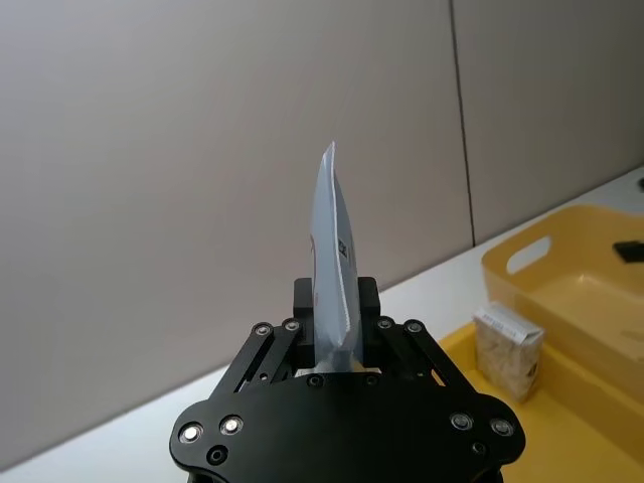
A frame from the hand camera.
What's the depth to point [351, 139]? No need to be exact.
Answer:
Roughly 0.52 metres.
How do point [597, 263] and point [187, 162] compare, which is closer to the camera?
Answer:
Point [187, 162].
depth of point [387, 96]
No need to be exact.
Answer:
Roughly 0.51 metres.
